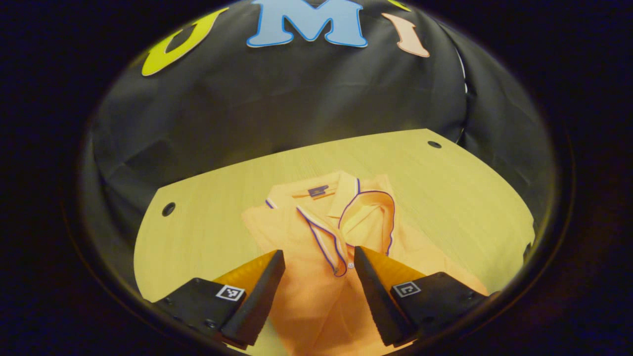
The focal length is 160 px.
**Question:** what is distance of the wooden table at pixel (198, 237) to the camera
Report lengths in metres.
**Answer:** 0.241

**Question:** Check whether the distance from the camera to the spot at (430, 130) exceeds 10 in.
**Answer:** yes

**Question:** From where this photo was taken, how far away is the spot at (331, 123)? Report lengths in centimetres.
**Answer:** 46.0

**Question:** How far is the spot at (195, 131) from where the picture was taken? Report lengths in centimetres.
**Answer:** 33.5

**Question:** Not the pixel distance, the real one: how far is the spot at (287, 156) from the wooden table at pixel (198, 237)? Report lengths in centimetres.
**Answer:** 34.1

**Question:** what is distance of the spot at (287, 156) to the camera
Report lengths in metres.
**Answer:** 0.454

